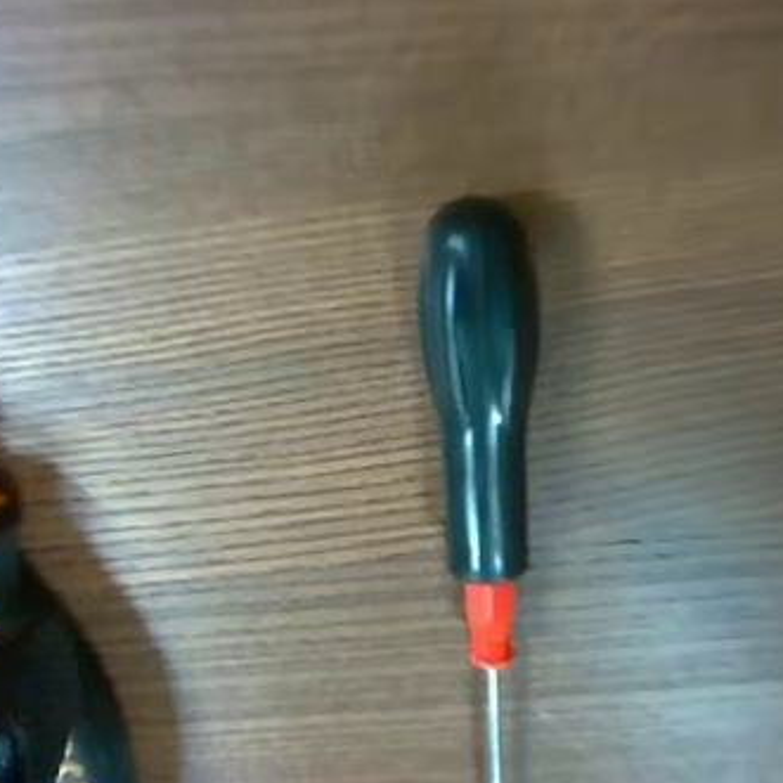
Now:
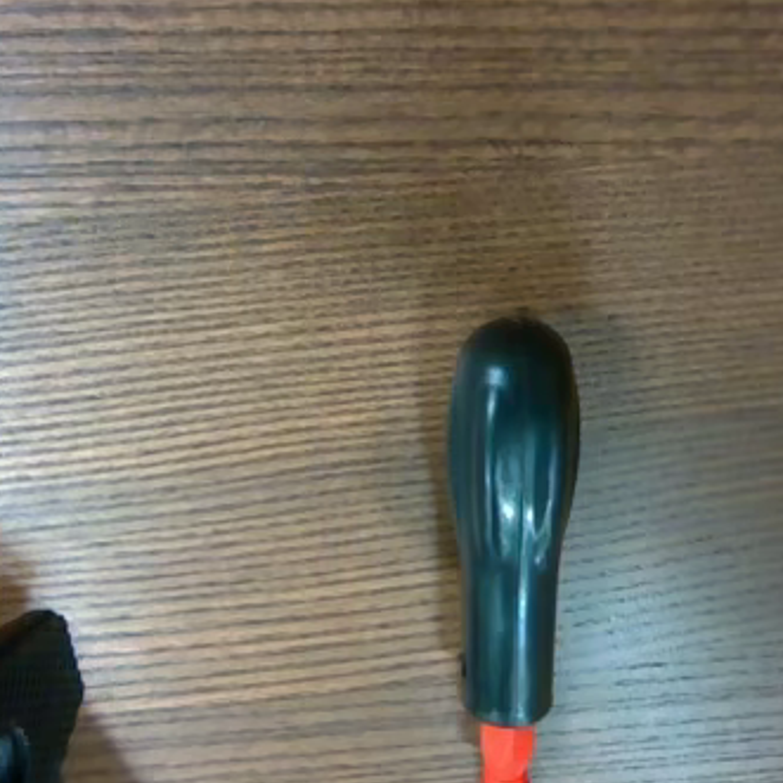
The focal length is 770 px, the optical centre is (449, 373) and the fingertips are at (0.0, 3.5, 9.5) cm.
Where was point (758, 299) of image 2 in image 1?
[707, 182]
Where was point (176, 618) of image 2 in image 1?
[189, 494]
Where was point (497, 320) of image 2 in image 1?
[458, 200]
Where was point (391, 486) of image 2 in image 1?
[375, 366]
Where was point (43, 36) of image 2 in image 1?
out of view
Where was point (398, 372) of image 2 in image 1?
[377, 259]
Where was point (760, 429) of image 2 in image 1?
[712, 308]
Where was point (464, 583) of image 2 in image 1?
[442, 459]
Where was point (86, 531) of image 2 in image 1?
[108, 412]
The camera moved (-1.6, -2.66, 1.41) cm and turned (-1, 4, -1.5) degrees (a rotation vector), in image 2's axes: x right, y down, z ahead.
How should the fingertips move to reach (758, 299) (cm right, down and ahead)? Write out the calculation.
In image 1: (707, 182)
Lens distortion: small
With the camera's turn undone = (707, 182) rotated by (1, -4, 1.5) degrees = (654, 178)
Disparity in y = 178 - 299 = -121 px
Pixels from centre = 178 - 373 = -195 px
Depth = (focal length * move down - pixels from centre * move ahead) / disparity = (770 * (-2.66) - (-195) * 1.41) / (-121) = (-2048.2 - (-274.95)) / (-121) = -1773.25 / (-121) = 14.7 cm
Right of the camera = (x - centre x) * depth / focal length = (758 - 449) * 14.7 / 770 = 5.9 cm
Down from the camera = (y - centre y) * depth / focal length = (299 - 373) * 14.7 / 770 = -1.4 cm
From the fingertips = (right, down, depth) - fingertips = (5.9, -1.4, 14.7) - (0.0, 3.5, 9.5) = (5.9, -4.9, 5.2) cm
Is that point where the fingertips would close? no
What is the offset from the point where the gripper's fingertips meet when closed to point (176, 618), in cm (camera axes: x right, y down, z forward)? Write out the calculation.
In image 1: (189, 494)
Lens distortion: small
With the camera's turn undone = (189, 494) rotated by (1, -4, 1.5) degrees = (125, 476)
Disparity in y = 476 - 618 = -142 px
Pixels from centre = 476 - 373 = 103 px
Depth = (focal length * move down - pixels from centre * move ahead) / disparity = (770 * (-2.66) - 103 * 1.41) / (-142) = (-2048.2 - 145.23) / (-142) = -2193.43 / (-142) = 15.4 cm
Right of the camera = (x - centre x) * depth / focal length = (176 - 449) * 15.4 / 770 = -5.5 cm
Down from the camera = (y - centre y) * depth / focal length = (618 - 373) * 15.4 / 770 = 4.9 cm
From the fingertips = (right, down, depth) - fingertips = (-5.5, 4.9, 15.4) - (0.0, 3.5, 9.5) = (-5.5, 1.4, 5.9) cm
Is that point where the fingertips would close? no
